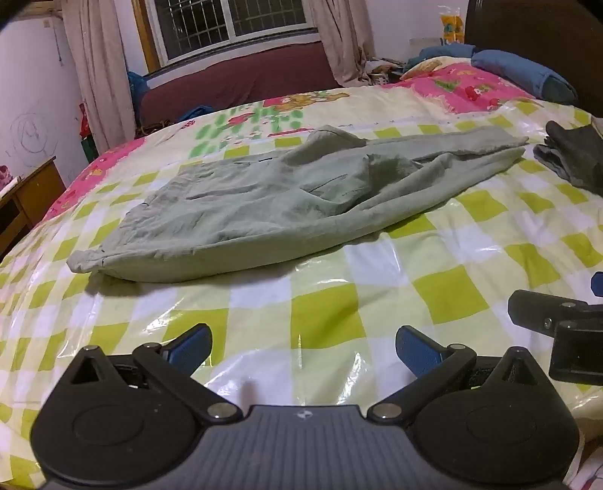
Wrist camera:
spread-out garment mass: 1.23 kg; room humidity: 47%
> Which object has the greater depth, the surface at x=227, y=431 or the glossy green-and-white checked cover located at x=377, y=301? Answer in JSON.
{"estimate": "glossy green-and-white checked cover located at x=377, y=301"}
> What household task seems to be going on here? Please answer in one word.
Folding
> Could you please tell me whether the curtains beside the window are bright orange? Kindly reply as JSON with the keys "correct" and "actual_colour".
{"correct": false, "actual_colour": "pale beige-pink"}
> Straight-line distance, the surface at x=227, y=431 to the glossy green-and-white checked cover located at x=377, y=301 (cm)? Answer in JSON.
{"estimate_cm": 18.1}
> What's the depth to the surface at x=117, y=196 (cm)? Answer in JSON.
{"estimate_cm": 47.4}
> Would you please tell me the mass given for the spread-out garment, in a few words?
1.23 kg
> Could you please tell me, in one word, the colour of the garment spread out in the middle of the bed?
Grey
